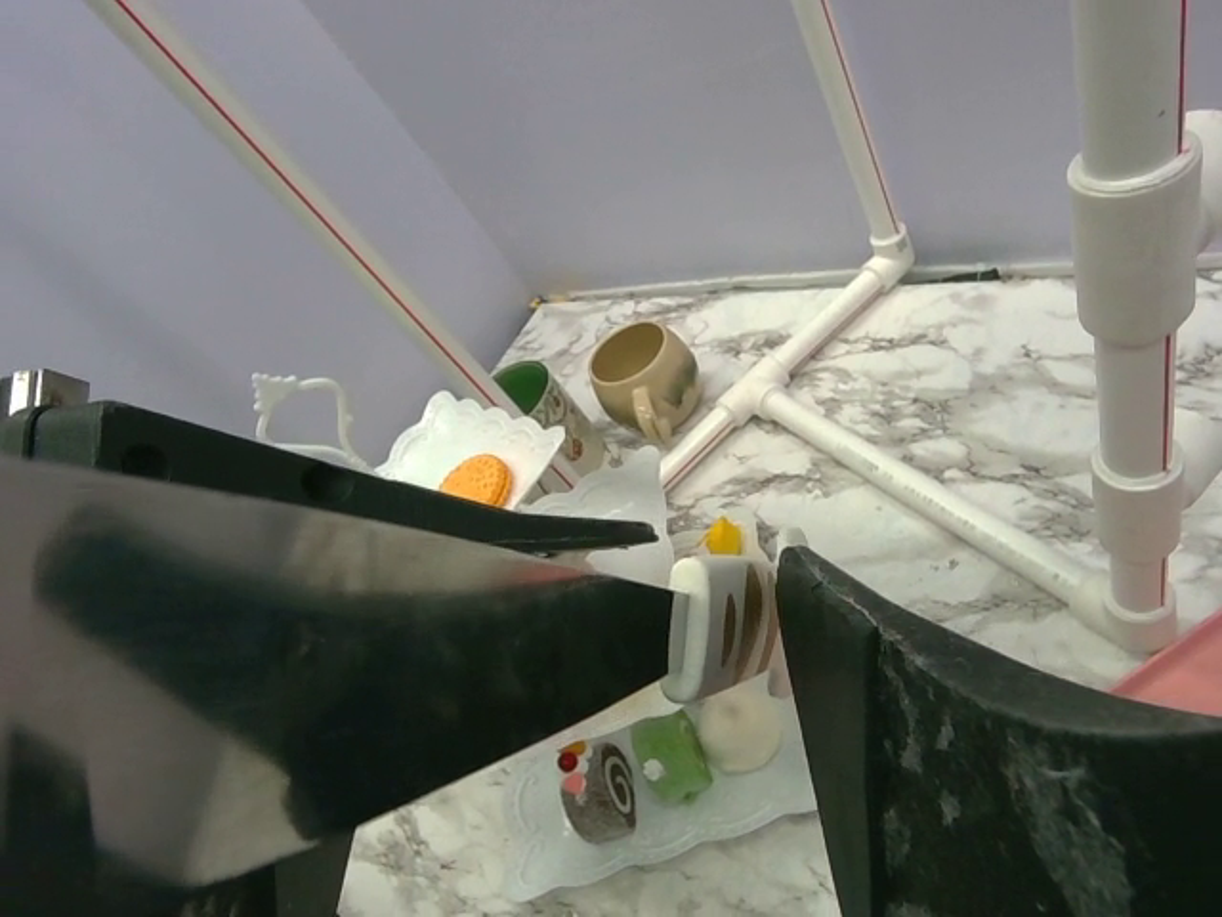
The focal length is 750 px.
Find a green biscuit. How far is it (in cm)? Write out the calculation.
Pixel: (669, 749)
Opposite edges: (640, 770), (701, 748)
Size in pixels = √((701 − 640)² + (770 − 748)²) = 65 px
True size ≈ 4.3 cm
Depth = focal length × true size ÷ size in pixels = 750 × 4.3 ÷ 65 = 49.6 cm
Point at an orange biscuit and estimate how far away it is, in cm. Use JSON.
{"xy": [482, 478], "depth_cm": 39.5}
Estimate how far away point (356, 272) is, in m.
0.47
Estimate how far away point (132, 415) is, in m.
0.12
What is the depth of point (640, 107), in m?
0.74
